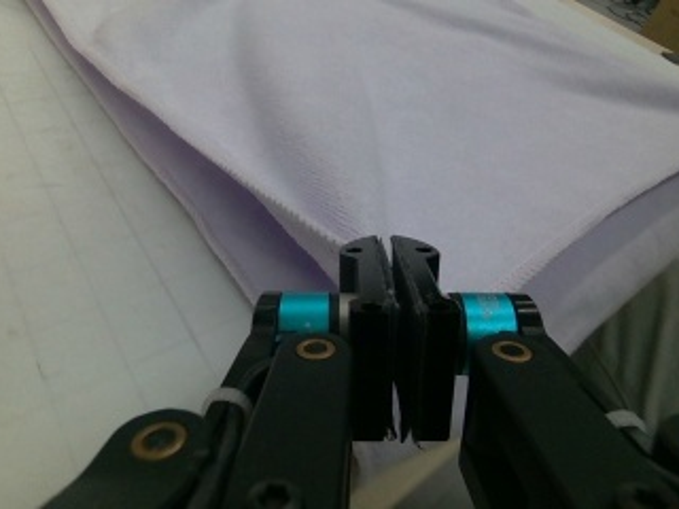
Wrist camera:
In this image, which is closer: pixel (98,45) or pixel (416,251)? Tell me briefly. Going with pixel (416,251).
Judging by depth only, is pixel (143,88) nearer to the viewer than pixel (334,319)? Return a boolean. false
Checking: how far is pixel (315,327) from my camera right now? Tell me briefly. Approximately 8.4 cm.
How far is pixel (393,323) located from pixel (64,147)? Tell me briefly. Close to 17.1 cm.
